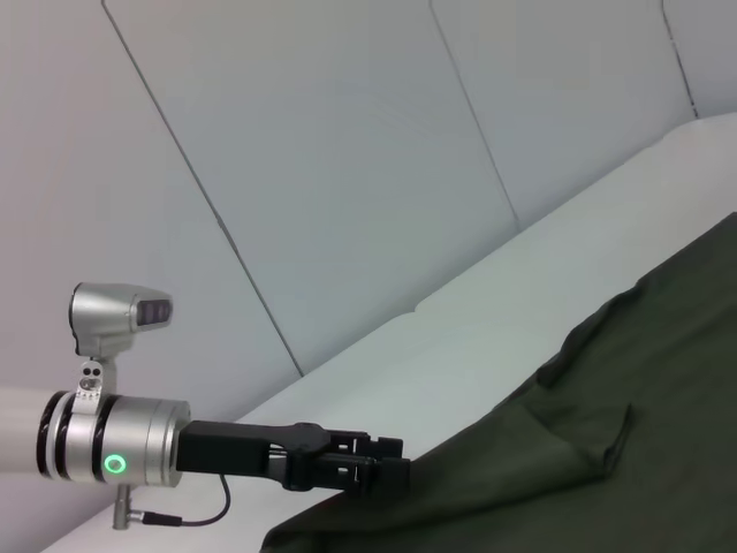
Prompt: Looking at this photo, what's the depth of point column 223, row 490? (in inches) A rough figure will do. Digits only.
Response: 24

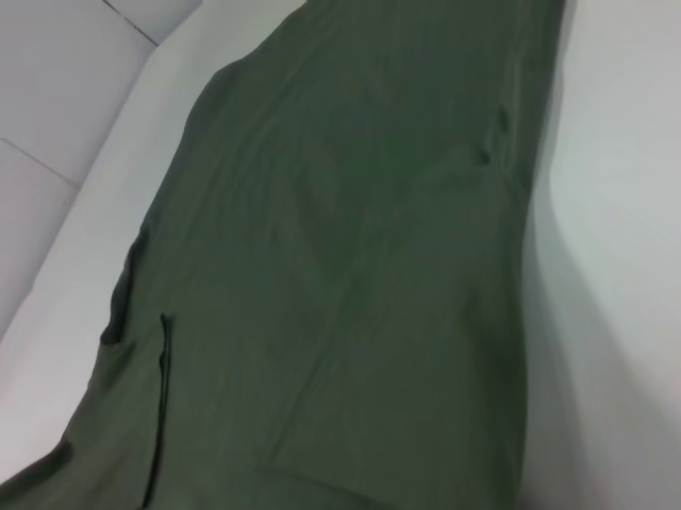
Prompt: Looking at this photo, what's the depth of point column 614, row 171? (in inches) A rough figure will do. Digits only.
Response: 12

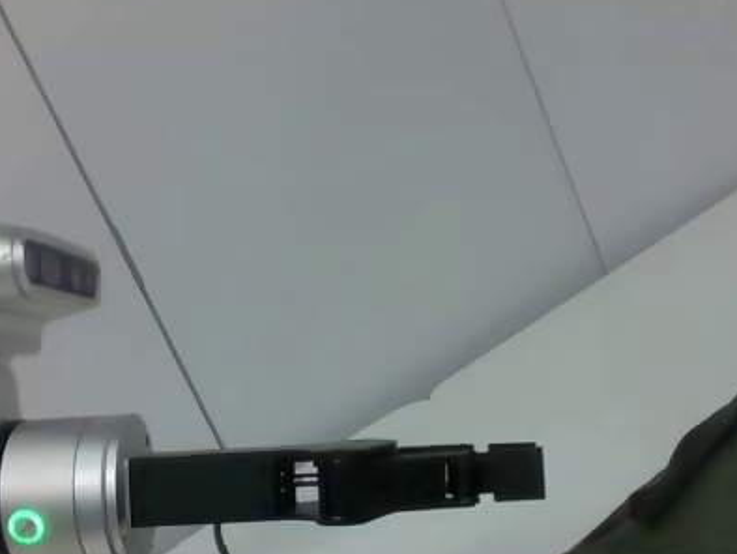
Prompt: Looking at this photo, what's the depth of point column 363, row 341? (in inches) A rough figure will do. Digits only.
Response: 36

